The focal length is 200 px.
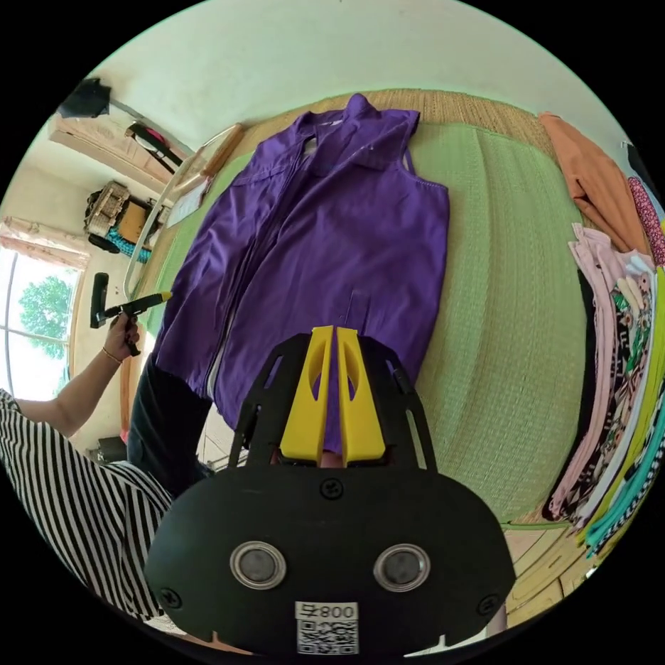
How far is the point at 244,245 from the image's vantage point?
38.3cm

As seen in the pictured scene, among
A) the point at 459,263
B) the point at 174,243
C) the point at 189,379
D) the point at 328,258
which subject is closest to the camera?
the point at 459,263

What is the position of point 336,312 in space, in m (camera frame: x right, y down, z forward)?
(0.005, -0.028, 0.278)

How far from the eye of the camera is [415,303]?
0.24 meters

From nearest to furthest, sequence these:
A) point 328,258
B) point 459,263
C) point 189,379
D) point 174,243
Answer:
point 459,263 < point 328,258 < point 189,379 < point 174,243

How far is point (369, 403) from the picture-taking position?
0.244 feet

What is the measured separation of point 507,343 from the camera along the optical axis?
0.631 ft

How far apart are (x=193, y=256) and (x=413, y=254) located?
1.870ft

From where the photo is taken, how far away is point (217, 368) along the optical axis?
1.133 feet

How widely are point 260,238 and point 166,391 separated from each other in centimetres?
44.4

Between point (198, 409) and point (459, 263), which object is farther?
point (198, 409)

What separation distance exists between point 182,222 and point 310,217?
69.2cm

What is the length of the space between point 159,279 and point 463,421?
3.267 feet

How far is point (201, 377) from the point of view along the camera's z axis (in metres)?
0.37

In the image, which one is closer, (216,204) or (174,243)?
(216,204)

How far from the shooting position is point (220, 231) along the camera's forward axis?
1.441ft

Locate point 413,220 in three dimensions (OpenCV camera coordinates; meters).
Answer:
(0.123, -0.170, 0.261)

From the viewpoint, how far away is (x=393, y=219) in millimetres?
274

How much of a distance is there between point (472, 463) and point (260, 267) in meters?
0.45

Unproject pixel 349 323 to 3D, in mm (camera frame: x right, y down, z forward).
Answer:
(22, -12, 265)

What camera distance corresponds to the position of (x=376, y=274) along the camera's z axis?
267mm

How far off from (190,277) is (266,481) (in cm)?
60.2

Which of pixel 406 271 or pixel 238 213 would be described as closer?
pixel 406 271
